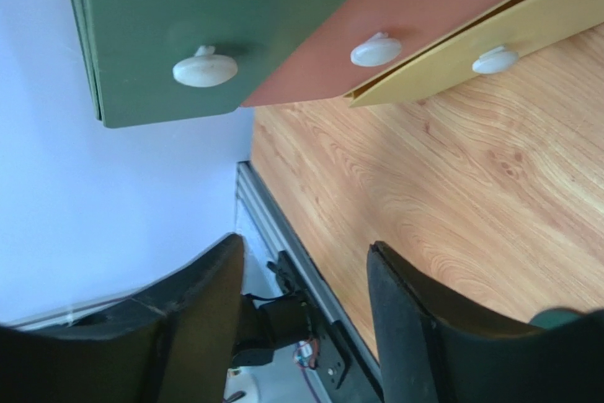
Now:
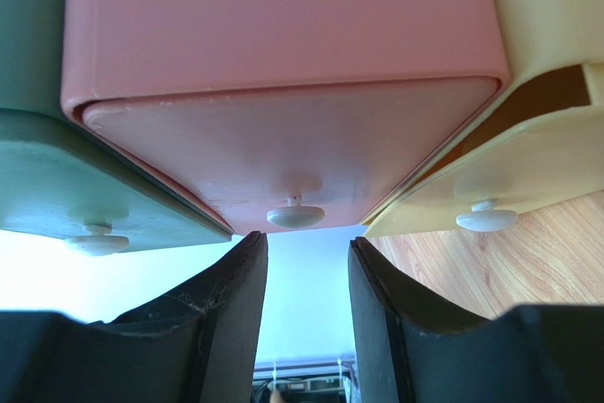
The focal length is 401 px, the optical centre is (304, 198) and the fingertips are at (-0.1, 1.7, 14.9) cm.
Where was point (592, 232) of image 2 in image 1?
[561, 72]
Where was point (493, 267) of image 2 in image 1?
[437, 117]
